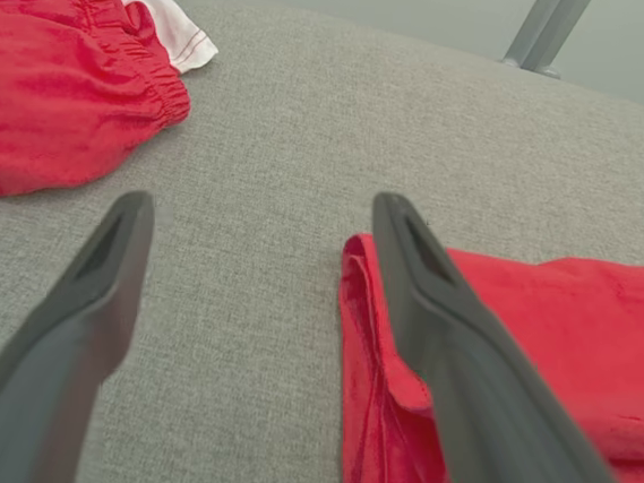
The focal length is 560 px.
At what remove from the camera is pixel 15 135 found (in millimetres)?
199

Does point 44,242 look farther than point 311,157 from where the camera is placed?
No

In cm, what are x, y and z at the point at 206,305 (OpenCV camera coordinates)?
(-4.3, 2.4, 20.6)

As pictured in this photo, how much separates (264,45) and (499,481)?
32.3cm

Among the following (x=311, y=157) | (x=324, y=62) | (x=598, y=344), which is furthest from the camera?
(x=324, y=62)

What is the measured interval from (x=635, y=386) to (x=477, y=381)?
0.178m

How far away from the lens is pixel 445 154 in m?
0.313

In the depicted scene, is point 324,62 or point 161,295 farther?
point 324,62

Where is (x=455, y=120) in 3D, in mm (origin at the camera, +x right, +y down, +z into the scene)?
(81, -74, 344)

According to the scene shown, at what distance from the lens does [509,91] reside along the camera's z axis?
0.405 metres

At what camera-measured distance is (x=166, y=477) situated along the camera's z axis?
0.169 meters

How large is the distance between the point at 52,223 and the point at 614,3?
2.546 feet

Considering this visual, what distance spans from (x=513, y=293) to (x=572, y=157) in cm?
15.3

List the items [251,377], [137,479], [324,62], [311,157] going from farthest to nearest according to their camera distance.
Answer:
[324,62] > [311,157] > [251,377] > [137,479]

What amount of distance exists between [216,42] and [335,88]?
8.1 centimetres

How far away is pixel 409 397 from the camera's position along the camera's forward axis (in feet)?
0.609

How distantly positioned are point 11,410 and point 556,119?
0.390m

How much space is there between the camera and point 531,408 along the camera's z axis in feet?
0.241

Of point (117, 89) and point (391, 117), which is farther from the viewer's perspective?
point (391, 117)

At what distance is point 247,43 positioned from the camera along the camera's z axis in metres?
0.343

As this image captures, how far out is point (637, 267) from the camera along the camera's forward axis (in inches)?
10.64

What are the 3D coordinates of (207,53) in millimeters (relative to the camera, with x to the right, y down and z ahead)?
(-63, -105, 294)

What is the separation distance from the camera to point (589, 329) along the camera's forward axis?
0.237 m
